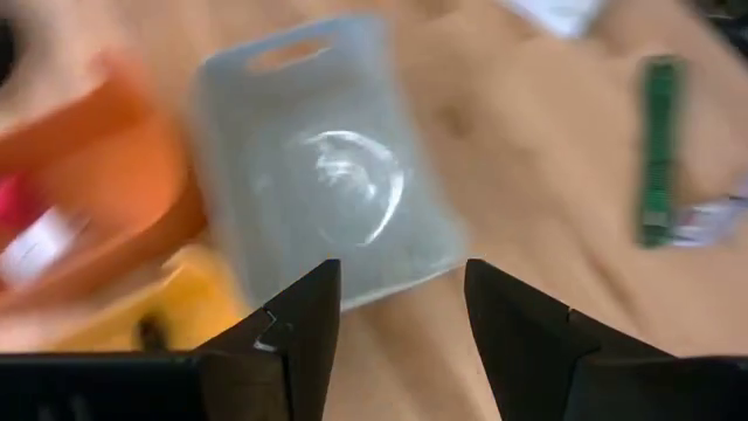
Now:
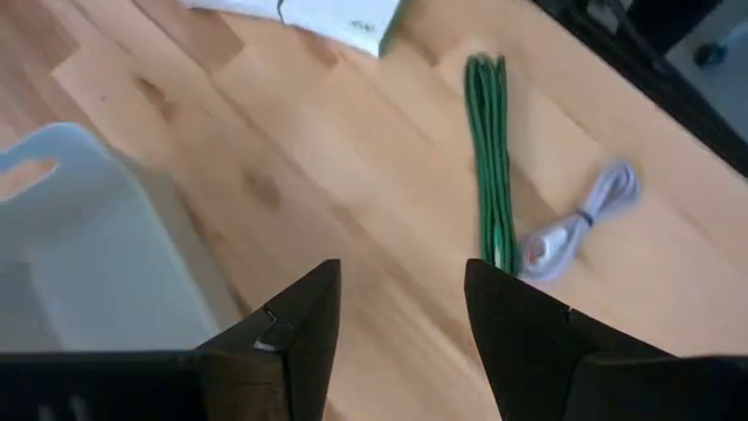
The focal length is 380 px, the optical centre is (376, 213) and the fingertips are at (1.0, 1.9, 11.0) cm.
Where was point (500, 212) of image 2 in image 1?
[656, 183]
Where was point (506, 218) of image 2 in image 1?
[664, 187]
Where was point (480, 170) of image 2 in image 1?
[644, 147]
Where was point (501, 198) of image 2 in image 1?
[662, 171]
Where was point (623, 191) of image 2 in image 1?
out of view
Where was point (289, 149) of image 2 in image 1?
[484, 95]
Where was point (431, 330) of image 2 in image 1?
[583, 269]
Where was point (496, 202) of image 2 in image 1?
[654, 176]
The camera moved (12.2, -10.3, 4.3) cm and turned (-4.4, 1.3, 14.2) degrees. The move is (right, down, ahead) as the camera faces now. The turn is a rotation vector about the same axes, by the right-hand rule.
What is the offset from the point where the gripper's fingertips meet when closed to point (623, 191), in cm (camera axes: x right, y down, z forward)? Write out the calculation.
Same point in image 1: out of view, so can't triangulate
Estimated depth ≈ 25.8 cm
Right of the camera ≈ 17.0 cm
Down from the camera ≈ -1.6 cm
Offset = (right, down, depth) − fingertips = (17.0, -1.6, 25.8) − (1.0, 1.9, 11.0) = (16.0, -3.5, 14.8) cm
Between the fingers? no
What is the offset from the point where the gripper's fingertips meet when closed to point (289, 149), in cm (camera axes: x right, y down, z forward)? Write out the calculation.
Same point in image 1: (484, 95)
Lens distortion: small
Corrected for the turn = (484, 95) rotated by (4.4, -1.3, -14.2) degrees = (441, 40)
Parallax in x = 441 − 289 = 152 px
Pixels from centre = 441 − 376 = 65 px
Depth = (focal length × move right − pixels from centre × move ahead) / parallax = (380 × 12.2 − 65 × 4.3) / 152 = (4636 − 279.5) / 152 = 4356.5 / 152 = 28.7 cm
Right of the camera = (x − centre x) × depth / focal length = (289 − 376) × 28.7 / 380 = -6.6 cm
Down from the camera = (y − centre y) × depth / focal length = (149 − 213) × 28.7 / 380 = -4.8 cm
Offset = (right, down, depth) − fingertips = (-6.6, -4.8, 28.7) − (1.0, 1.9, 11.0) = (-7.6, -6.7, 17.7) cm
Between the fingers? no
